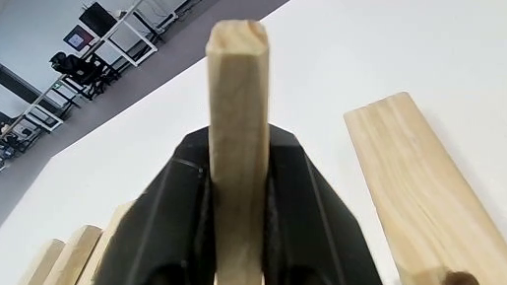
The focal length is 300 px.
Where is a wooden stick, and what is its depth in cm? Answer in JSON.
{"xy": [238, 42], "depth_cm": 6.0}
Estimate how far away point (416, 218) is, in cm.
11.6
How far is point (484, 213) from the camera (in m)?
0.106
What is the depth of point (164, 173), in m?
0.066
